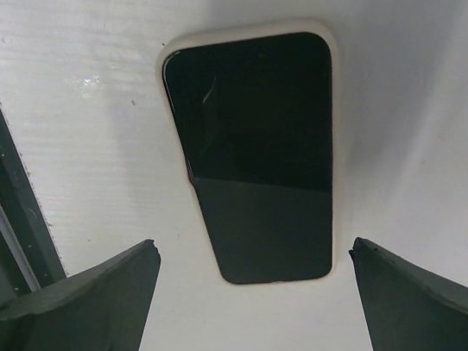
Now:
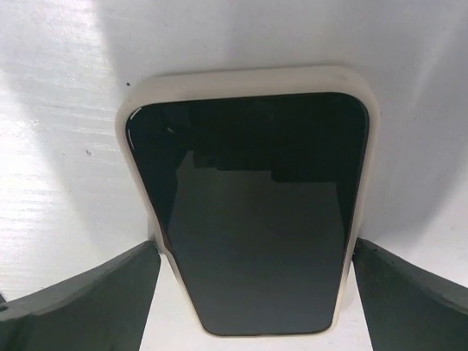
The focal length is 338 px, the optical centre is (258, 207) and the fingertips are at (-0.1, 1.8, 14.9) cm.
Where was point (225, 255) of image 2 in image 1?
[236, 184]
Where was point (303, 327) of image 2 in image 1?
[308, 272]
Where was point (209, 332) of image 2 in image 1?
[227, 280]
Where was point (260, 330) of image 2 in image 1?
[271, 277]
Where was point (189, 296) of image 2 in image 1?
[209, 236]
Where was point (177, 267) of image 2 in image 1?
[198, 202]
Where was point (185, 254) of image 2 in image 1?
[205, 189]
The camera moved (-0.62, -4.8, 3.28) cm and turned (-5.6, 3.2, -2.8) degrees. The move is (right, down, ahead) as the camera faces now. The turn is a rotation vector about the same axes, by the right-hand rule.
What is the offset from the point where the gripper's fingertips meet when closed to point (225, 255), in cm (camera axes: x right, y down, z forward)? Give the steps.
Match in image 1: (236, 184)
Lens distortion: small
Without the rotation = (236, 184) rotated by (5.6, -3.2, 2.8) degrees = (219, 149)
Shift in y = 149 - 255 = -106 px
Pixels from centre = 149 - 207 = -58 px
Depth = (focal length * move down - pixels from centre * move ahead) / shift = (338 * (-4.8) - (-58) * 3.28) / (-106) = (-1622.4 - (-190.24)) / (-106) = -1432.16 / (-106) = 13.5 cm
Right of the camera = (x - centre x) * depth / focal length = (225 - 258) * 13.5 / 338 = -1.3 cm
Down from the camera = (y - centre y) * depth / focal length = (255 - 207) * 13.5 / 338 = 1.9 cm
From the fingertips = (right, down, depth) - fingertips = (-1.3, 1.9, 13.5) - (-0.1, 1.8, 14.9) = (-1.2, 0.1, -1.4) cm
Between the fingers? maybe
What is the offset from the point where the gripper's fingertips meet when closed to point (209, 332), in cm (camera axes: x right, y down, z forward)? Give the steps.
Match in image 1: (227, 280)
Lens distortion: small
Without the rotation = (227, 280) rotated by (5.6, -3.2, 2.8) degrees = (206, 244)
Shift in y = 244 - 332 = -88 px
Pixels from centre = 244 - 207 = 37 px
Depth = (focal length * move down - pixels from centre * move ahead) / shift = (338 * (-4.8) - 37 * 3.28) / (-88) = (-1622.4 - 121.36) / (-88) = -1743.76 / (-88) = 19.8 cm
Right of the camera = (x - centre x) * depth / focal length = (209 - 258) * 19.8 / 338 = -2.9 cm
Down from the camera = (y - centre y) * depth / focal length = (332 - 207) * 19.8 / 338 = 7.3 cm
From the fingertips = (right, down, depth) - fingertips = (-2.9, 7.3, 19.8) - (-0.1, 1.8, 14.9) = (-2.8, 5.5, 4.9) cm
Between the fingers? no
